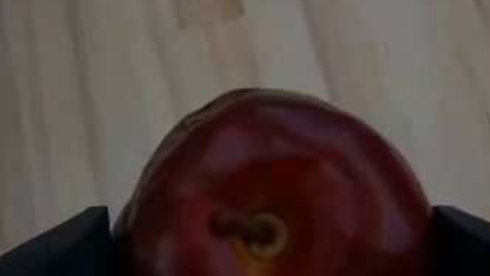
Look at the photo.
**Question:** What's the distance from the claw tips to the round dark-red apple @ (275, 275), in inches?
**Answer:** Straight-line range from the fingertips to the round dark-red apple @ (275, 275): 1.0 in.

